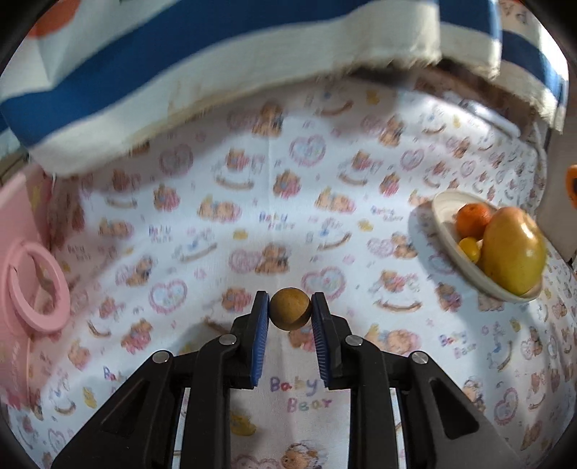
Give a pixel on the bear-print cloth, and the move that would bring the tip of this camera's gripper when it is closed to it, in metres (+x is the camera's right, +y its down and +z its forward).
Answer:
(216, 235), offset (-0.071, -0.041, 0.086)

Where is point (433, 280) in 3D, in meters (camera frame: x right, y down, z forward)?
(0.137, 0.037, 0.172)

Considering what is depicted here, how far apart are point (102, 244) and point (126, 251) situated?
0.143ft

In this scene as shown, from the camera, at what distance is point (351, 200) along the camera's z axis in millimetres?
252

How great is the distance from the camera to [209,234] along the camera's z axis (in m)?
0.22

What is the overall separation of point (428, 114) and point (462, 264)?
0.17m

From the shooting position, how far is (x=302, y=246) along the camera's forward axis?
0.21m

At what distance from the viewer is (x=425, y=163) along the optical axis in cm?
23.3

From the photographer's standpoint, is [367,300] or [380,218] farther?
[380,218]

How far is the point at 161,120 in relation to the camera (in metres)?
0.12

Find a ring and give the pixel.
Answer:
(36, 289)

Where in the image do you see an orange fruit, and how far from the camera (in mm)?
(472, 219), 181 mm

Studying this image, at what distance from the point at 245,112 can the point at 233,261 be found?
13.6 cm

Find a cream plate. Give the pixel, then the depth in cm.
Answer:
[444, 205], 23.7 cm

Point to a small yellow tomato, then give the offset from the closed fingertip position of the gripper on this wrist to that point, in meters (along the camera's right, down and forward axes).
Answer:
(470, 249), offset (0.182, -0.026, 0.035)

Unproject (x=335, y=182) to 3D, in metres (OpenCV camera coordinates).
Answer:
(0.054, -0.065, 0.238)

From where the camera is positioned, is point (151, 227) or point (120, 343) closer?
point (120, 343)

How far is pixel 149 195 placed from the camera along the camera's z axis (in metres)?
0.20

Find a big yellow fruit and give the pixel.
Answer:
[514, 253]

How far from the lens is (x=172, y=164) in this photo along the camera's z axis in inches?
7.35

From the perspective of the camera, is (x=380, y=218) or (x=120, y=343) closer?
(x=120, y=343)

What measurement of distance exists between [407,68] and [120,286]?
394 millimetres

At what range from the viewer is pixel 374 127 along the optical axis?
196mm
